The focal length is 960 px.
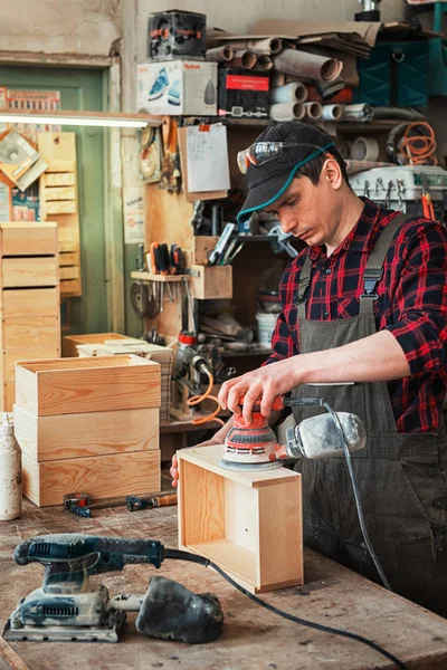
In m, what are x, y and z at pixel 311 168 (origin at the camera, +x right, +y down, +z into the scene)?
(0.22, -0.42, 2.43)

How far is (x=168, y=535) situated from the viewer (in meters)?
2.51

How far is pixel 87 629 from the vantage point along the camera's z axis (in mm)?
1871

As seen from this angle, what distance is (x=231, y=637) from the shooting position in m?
1.87

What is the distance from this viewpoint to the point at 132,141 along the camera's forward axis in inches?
207

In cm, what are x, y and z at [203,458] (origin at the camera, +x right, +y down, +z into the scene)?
(-5, 29, 229)

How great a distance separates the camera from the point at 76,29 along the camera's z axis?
5.11 metres

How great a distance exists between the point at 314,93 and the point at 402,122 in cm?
62

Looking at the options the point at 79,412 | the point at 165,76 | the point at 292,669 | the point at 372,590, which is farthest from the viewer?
the point at 165,76

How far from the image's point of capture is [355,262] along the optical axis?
2541 mm

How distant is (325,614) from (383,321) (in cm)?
79

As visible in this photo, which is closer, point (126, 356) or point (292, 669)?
point (292, 669)

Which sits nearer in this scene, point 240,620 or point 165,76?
point 240,620

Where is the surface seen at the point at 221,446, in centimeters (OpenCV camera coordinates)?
(0, 28, 242)

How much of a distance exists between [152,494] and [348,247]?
1008mm

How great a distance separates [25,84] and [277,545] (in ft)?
12.1

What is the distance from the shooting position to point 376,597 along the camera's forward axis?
2.05 m

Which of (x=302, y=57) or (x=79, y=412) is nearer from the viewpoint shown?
(x=79, y=412)

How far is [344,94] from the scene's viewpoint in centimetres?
514

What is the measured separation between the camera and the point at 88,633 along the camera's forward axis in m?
1.86

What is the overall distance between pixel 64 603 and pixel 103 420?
3.52 feet

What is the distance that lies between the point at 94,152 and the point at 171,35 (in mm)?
875

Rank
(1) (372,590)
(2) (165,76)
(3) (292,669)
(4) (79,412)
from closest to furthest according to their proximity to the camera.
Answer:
(3) (292,669) → (1) (372,590) → (4) (79,412) → (2) (165,76)
